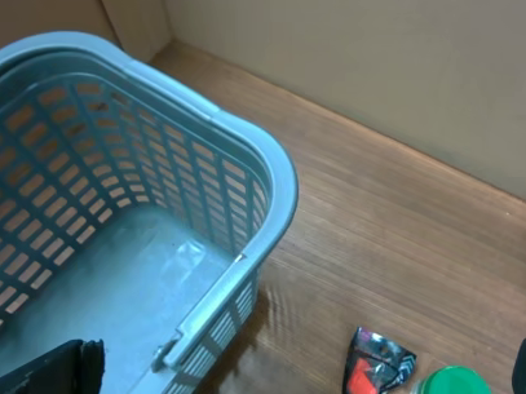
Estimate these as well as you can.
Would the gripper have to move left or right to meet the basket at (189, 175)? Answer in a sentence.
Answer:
Relative to my fingers, the basket at (189, 175) is on my left.
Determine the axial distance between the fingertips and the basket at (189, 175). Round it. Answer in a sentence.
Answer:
The approach depth from the fingertips to the basket at (189, 175) is about 0.35 meters.
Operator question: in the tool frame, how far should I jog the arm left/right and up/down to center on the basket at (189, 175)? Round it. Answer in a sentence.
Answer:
To line the gripper up with the basket at (189, 175) in its own frame, it should move 0.12 meters to the left and 0.09 meters down.
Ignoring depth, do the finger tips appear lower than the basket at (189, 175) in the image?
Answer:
Yes.
